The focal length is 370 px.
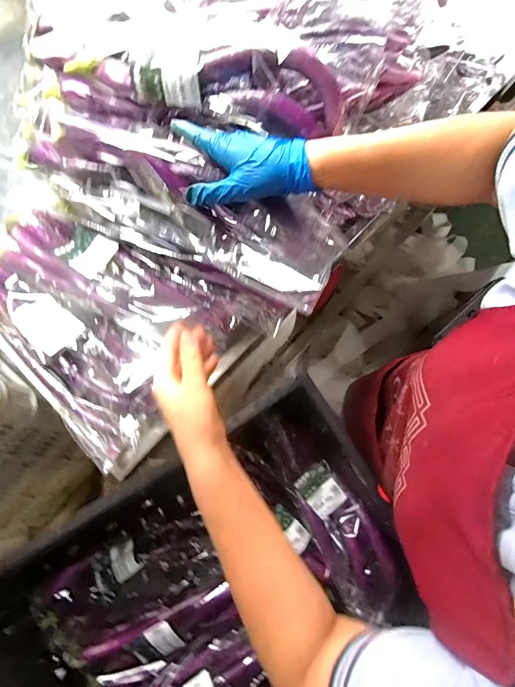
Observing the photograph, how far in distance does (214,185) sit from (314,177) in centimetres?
10.2

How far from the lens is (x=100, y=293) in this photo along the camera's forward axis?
0.49 metres

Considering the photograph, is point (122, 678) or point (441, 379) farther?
point (122, 678)

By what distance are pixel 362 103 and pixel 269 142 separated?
14.4 centimetres

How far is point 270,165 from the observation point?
0.36 metres

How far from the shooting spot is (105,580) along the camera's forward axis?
0.64 metres

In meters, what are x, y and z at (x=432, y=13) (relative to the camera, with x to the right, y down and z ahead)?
(0.565, -1.068, 1.212)

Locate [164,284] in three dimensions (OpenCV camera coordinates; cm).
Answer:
(-12.4, -7.8, 50.0)

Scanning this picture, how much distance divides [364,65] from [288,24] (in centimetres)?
10.5

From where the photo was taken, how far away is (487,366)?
10.54 inches

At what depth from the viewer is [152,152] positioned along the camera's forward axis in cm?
40.3

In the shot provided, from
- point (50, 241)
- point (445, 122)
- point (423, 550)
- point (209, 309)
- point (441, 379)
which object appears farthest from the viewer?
point (50, 241)

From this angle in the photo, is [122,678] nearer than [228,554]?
No

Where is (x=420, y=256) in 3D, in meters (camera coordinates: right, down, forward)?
(0.631, -0.339, 1.451)

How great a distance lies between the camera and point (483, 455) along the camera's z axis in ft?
0.74

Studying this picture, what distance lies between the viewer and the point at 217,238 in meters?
0.42

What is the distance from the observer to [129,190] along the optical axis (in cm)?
44.8

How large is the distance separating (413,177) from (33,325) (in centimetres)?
51.5

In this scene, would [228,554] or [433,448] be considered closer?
[433,448]

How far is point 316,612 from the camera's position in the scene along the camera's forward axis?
12.52 inches

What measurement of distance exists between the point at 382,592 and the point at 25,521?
3.304 ft

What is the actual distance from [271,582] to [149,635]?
1.418 ft

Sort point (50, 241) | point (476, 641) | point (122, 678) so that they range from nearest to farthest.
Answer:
point (476, 641)
point (50, 241)
point (122, 678)
